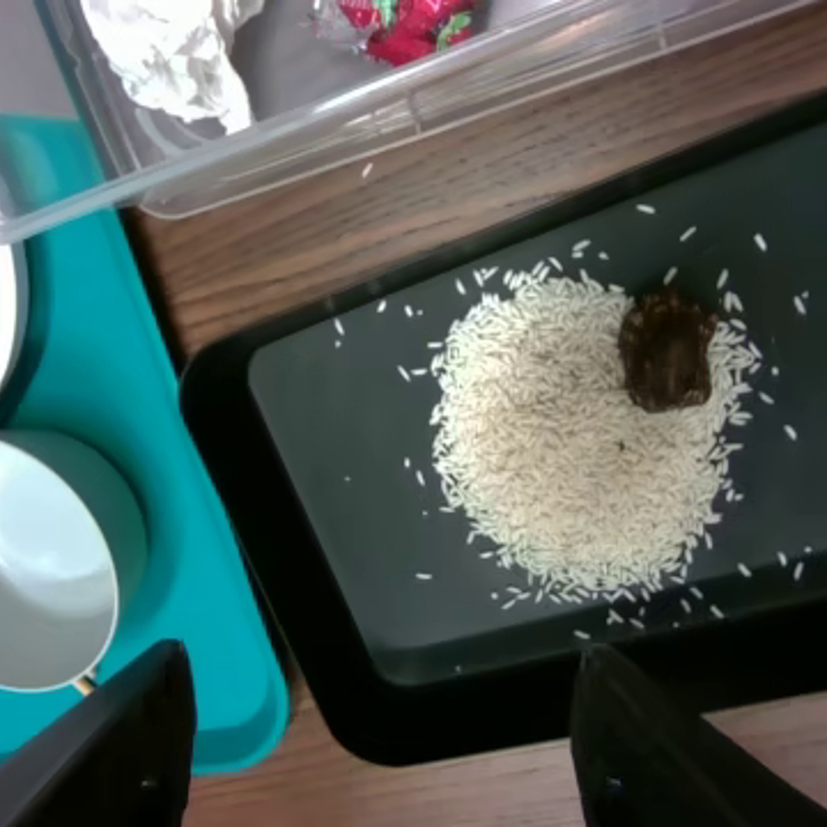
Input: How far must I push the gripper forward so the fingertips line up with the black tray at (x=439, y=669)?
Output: The black tray at (x=439, y=669) is 181 millimetres ahead.
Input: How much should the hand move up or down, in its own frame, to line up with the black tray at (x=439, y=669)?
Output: It's 170 millimetres down in the gripper's frame.
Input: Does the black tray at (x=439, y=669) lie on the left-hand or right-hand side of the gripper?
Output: Looks like right.
